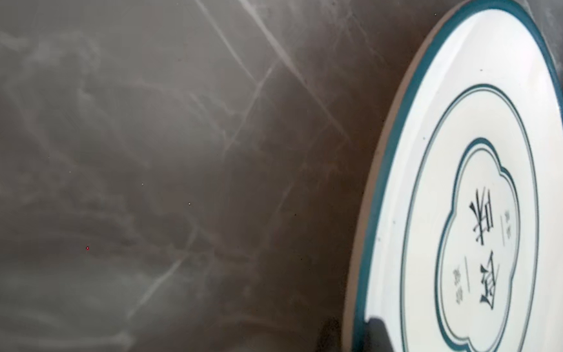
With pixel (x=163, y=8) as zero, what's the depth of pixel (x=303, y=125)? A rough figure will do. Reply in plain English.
The distance from the camera to pixel (x=303, y=125) exceeds that to pixel (x=163, y=8) by 24 mm.
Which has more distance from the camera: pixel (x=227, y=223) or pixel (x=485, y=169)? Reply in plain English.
As for pixel (x=485, y=169) and pixel (x=227, y=223), the farther away is pixel (x=485, y=169).
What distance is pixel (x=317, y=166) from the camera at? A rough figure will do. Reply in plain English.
The z-distance from the camera to pixel (x=317, y=166) is 122 mm.
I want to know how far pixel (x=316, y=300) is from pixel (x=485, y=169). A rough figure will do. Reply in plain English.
A straight line from pixel (x=316, y=300) to pixel (x=485, y=169) would be 87 mm long.
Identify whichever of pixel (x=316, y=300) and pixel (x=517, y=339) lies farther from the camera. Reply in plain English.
Of pixel (x=316, y=300) and pixel (x=517, y=339), the camera is farther from pixel (x=517, y=339).
